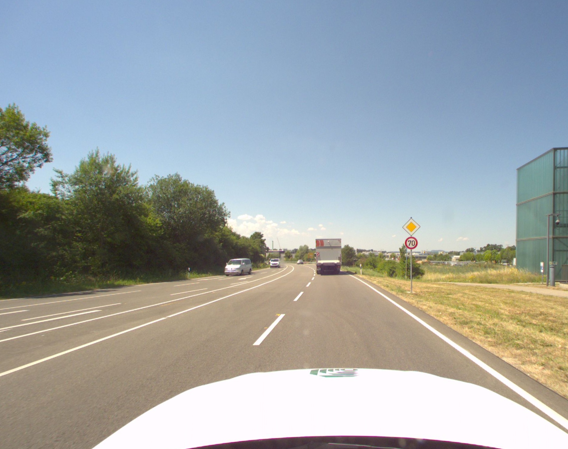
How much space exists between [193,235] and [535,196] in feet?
123

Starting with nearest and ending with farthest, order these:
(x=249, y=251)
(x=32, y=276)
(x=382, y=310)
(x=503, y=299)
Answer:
(x=382, y=310), (x=503, y=299), (x=32, y=276), (x=249, y=251)

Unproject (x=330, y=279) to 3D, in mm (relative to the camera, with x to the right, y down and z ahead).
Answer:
(3436, 3967, 20737)

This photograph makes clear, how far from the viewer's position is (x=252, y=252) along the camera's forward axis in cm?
6525

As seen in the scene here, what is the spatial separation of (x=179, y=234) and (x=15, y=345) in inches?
1348

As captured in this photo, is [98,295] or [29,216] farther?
[29,216]

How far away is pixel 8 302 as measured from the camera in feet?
47.4

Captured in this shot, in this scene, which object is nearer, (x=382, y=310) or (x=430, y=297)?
(x=382, y=310)

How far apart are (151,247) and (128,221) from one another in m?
4.01

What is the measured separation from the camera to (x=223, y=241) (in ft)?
167

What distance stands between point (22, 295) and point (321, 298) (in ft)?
52.6

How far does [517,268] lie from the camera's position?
2491 cm

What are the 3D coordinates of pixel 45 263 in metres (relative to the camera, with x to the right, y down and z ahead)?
(-17.86, 3.15, 25.53)

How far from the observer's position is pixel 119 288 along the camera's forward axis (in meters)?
20.5

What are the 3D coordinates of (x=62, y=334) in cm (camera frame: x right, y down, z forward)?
(-476, 241, 708)

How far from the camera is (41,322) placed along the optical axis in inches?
344

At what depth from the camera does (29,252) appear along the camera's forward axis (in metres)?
23.5

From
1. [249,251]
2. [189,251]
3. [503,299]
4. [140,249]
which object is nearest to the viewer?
[503,299]

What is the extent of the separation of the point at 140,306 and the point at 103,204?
18036mm

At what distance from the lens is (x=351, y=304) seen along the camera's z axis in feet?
30.3

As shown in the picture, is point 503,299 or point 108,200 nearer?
point 503,299

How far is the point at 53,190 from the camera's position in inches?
1061

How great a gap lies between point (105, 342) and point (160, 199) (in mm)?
36789
